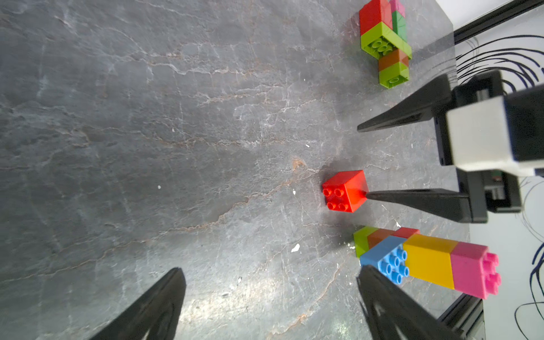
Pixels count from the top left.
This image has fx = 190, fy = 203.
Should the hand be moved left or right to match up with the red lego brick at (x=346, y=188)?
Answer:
right
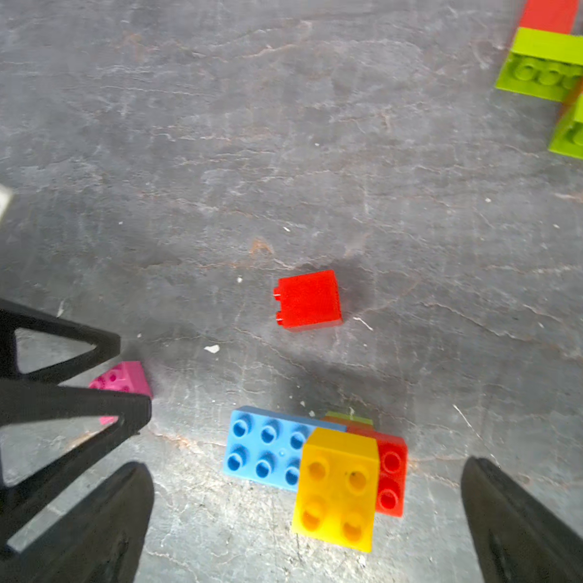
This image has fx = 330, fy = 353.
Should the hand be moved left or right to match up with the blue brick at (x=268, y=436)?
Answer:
left
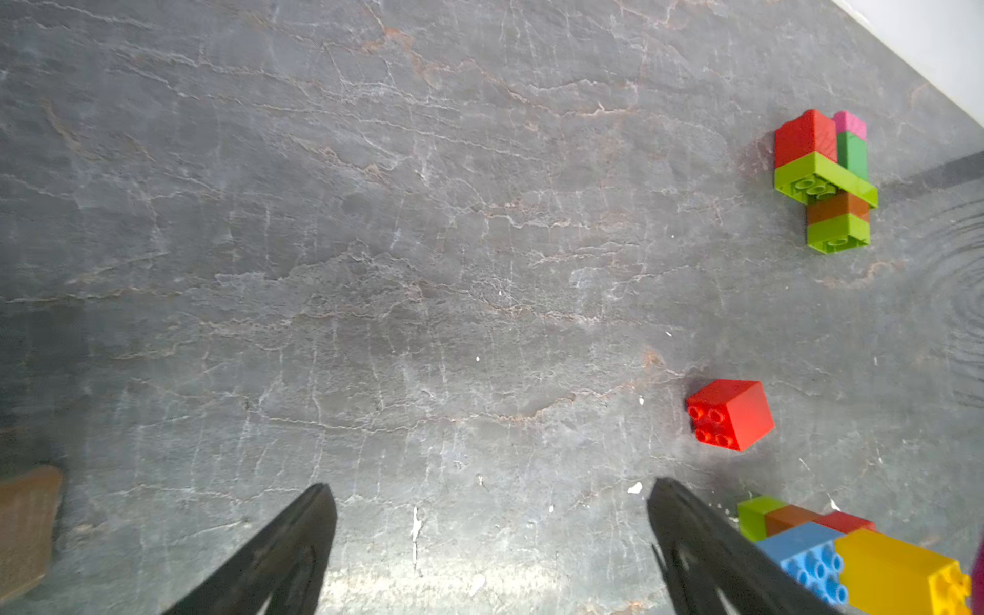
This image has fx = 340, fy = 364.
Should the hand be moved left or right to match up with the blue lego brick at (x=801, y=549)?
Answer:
right
